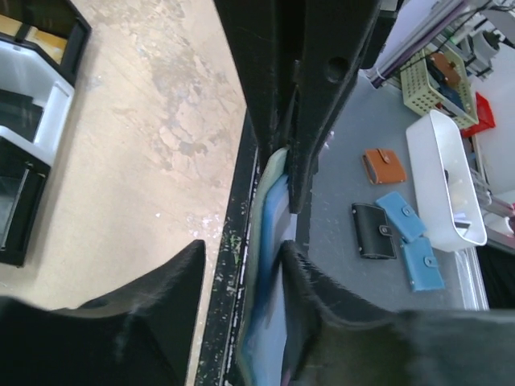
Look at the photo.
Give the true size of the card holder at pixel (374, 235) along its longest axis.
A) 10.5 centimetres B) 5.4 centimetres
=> A)
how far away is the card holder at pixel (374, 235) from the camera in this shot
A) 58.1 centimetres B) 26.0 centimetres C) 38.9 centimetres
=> A)
